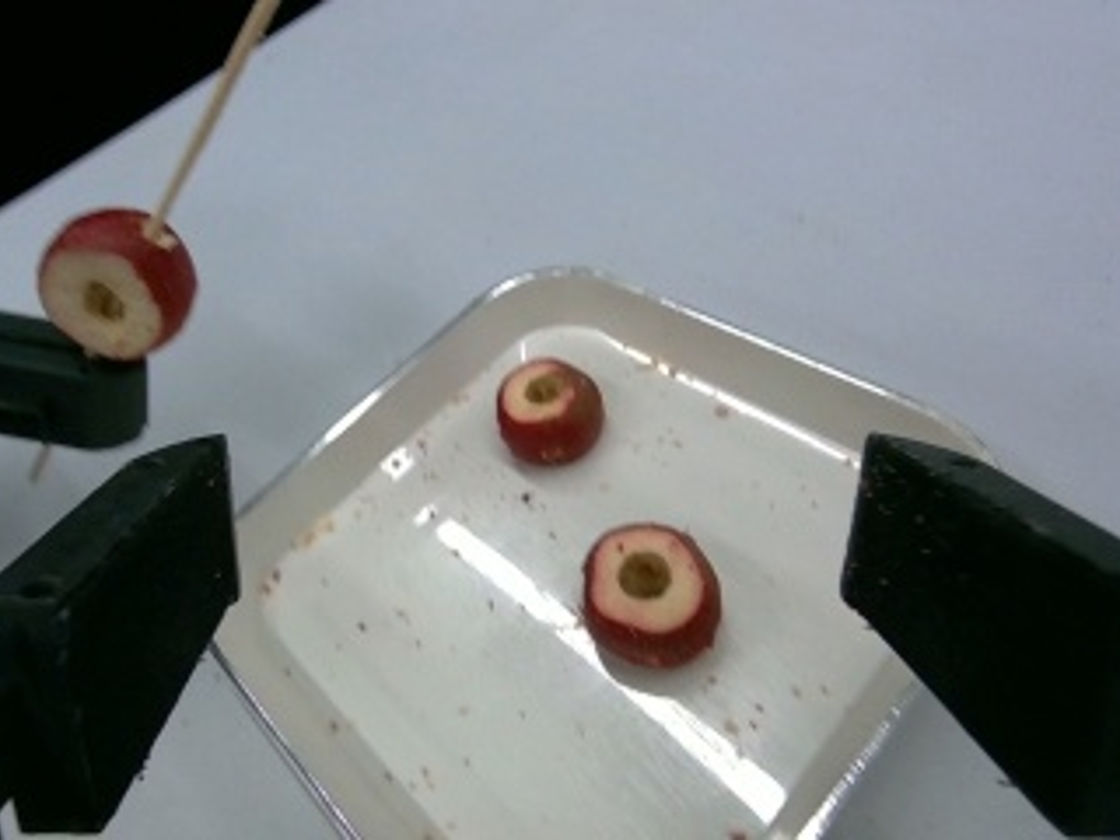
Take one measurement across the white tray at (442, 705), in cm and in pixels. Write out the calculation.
Physical size ≈ 15.5 cm
Edges: (282, 477), (890, 720)
Size in pixels = sqrt((890 - 282)^2 + (720 - 477)^2) = 655 px
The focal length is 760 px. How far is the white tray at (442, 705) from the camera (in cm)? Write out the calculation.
Distance = focal length * physical size / size in pixels = 760 * 15.5 / 655 = 18.0 cm
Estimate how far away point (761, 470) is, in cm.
19.0
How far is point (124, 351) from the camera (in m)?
0.16
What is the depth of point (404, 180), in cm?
33.2
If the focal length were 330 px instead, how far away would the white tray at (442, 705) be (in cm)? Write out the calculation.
Distance = focal length * physical size / size in pixels = 330 * 15.5 / 655 = 7.8 cm
